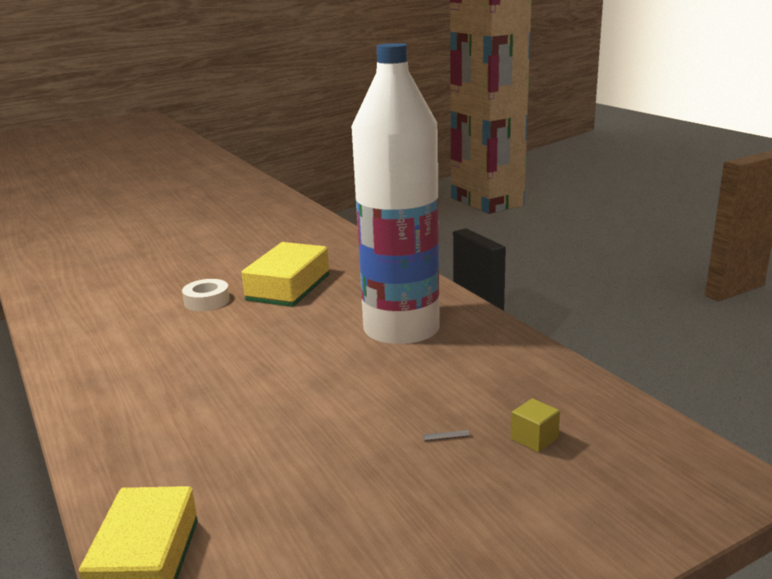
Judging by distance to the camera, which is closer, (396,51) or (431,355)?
(396,51)

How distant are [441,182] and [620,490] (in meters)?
3.93

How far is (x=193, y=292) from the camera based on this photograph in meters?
0.95

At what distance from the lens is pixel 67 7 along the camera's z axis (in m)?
2.83

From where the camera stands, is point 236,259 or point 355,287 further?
point 236,259

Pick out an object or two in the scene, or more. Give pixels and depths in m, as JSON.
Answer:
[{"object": "sponge", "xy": [285, 274], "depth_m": 0.935}]

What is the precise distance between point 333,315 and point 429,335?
5.08 inches

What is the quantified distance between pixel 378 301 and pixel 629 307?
2214 mm

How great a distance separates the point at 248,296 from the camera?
96.5 centimetres

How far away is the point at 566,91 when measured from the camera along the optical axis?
5.14m

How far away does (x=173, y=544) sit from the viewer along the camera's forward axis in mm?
532

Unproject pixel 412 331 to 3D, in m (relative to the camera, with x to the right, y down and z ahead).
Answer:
(0.030, 0.046, 0.843)

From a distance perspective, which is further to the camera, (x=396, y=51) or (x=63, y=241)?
(x=63, y=241)

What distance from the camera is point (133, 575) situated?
1.665 feet

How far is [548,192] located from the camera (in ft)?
13.74

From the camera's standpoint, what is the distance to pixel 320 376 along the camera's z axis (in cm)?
78.9

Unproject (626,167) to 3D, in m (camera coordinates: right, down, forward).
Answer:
(1.430, -0.726, 4.579)

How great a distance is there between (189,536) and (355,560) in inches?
4.99
